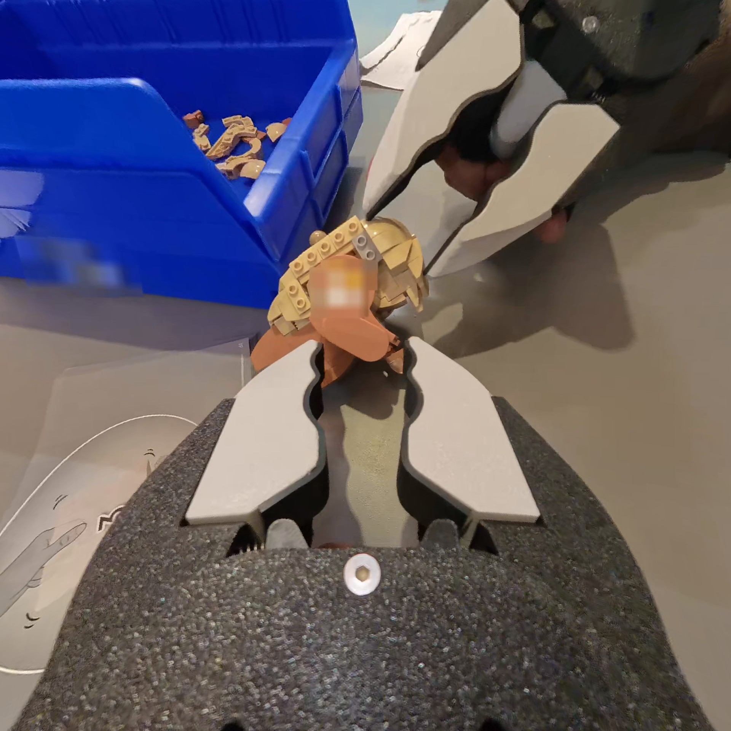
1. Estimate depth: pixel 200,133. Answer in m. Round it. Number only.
0.27
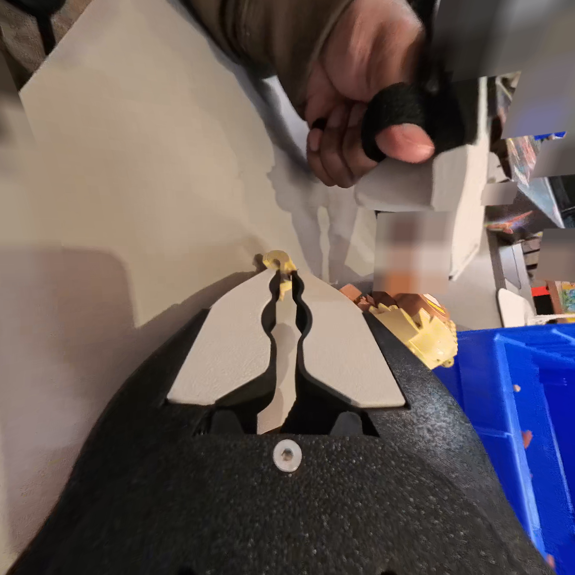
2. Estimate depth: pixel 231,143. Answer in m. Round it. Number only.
0.18
